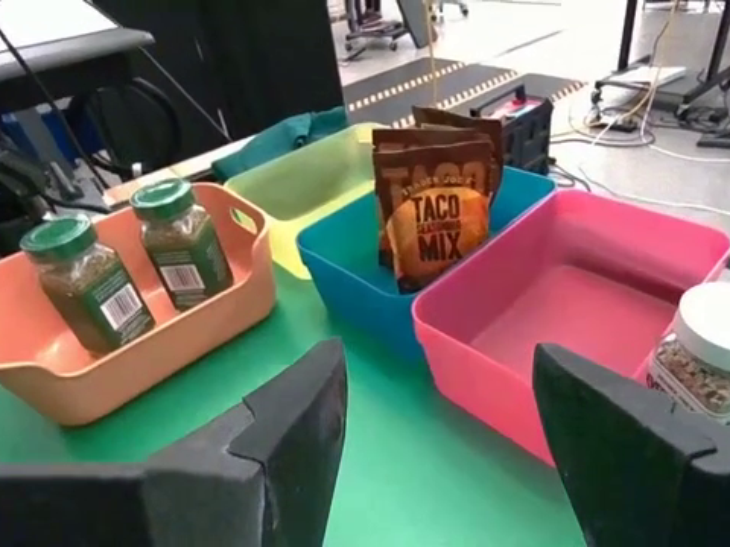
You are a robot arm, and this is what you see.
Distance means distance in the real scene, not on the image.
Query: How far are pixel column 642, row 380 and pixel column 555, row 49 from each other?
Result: 4.23 meters
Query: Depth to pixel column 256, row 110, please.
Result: 2.22 meters
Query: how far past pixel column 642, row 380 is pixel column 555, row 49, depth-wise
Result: 3.57 meters
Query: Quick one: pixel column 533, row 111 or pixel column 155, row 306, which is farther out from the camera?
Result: pixel column 533, row 111
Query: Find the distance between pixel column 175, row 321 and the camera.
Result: 0.35 meters
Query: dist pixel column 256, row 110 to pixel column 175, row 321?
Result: 2.05 meters
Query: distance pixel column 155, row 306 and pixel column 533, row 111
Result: 1.88 meters
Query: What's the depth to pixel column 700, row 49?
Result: 2.77 meters
